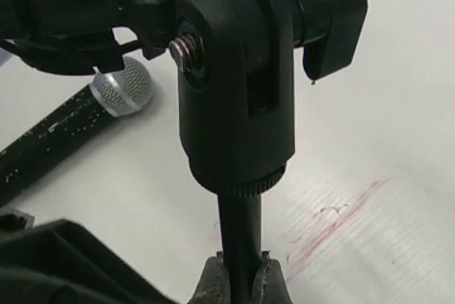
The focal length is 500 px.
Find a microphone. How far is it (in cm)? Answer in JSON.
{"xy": [119, 95], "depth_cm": 42.4}
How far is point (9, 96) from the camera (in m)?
0.521
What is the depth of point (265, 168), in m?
0.099
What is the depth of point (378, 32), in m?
0.414
